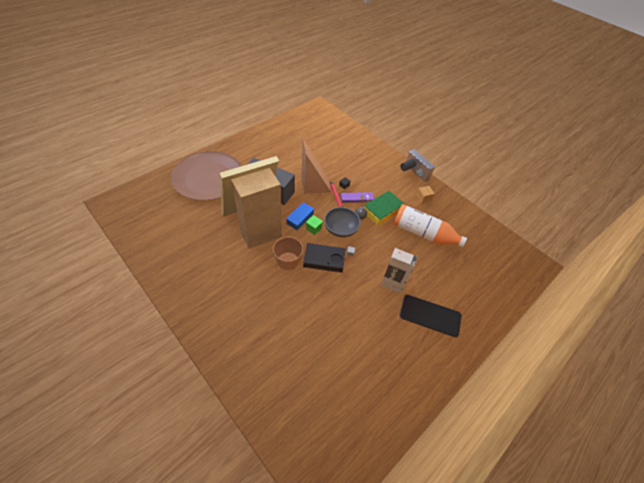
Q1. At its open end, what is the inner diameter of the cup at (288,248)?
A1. 78 mm.

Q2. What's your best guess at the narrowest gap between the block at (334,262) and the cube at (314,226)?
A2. 49 mm.

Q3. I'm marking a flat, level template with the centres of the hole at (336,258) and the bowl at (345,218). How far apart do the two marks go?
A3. 132 mm.

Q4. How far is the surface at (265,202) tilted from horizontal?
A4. 90°.

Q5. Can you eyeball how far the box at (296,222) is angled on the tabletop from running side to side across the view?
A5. 54°.

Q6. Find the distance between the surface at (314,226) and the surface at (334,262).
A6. 127 mm.

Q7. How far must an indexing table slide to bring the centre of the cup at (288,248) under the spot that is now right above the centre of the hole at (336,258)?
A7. 136 mm.

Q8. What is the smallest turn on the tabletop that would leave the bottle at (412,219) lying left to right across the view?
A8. 28°.

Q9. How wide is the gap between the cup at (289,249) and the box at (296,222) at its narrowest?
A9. 77 mm.

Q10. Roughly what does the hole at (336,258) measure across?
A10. 35 mm.

